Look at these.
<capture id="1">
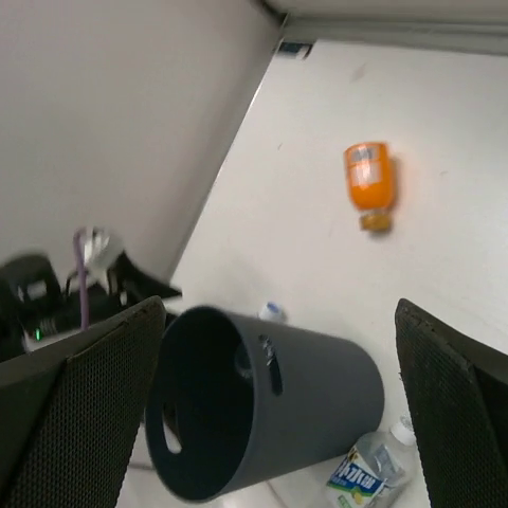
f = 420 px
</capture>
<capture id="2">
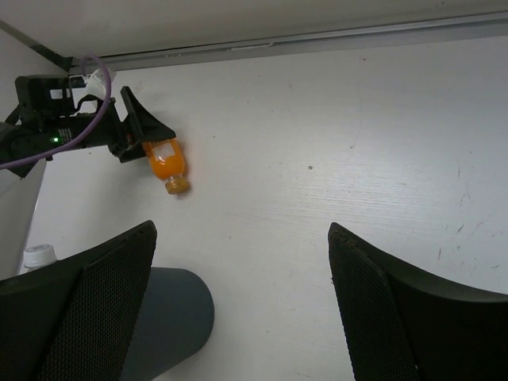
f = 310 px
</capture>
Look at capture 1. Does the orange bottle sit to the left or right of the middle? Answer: right
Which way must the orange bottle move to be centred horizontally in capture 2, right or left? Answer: right
